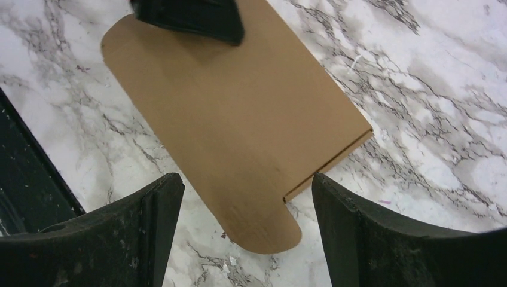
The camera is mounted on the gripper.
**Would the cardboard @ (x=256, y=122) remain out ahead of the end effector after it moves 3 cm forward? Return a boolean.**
True

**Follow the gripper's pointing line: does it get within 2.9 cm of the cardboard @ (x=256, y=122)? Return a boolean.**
True

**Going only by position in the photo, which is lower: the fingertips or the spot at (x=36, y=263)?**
The spot at (x=36, y=263)

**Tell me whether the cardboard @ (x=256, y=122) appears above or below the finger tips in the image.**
Above

